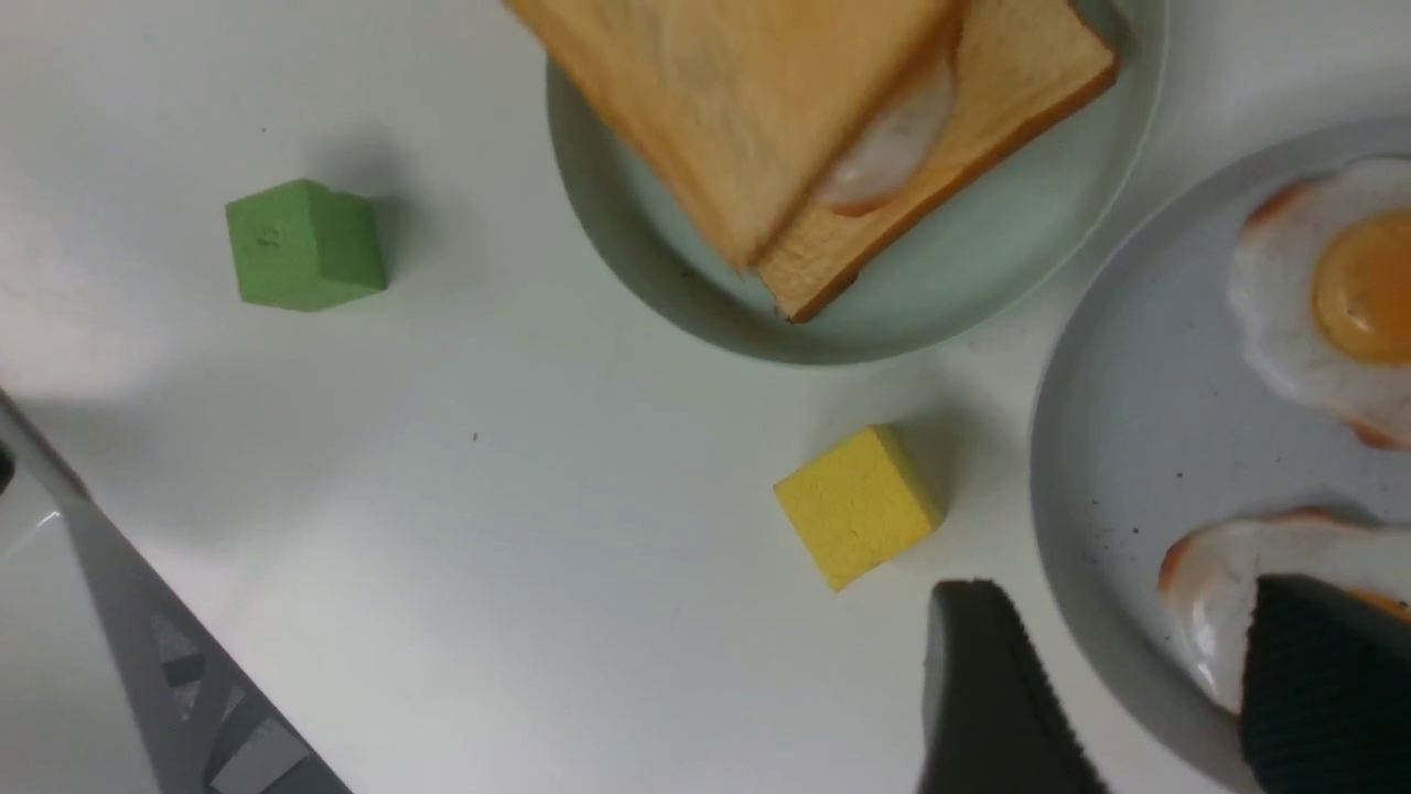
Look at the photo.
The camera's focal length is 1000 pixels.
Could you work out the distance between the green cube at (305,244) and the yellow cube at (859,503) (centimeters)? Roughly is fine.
21
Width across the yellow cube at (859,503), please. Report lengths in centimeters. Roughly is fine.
4
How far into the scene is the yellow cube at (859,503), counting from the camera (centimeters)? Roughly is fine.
28
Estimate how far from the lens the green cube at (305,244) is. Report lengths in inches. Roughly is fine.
13
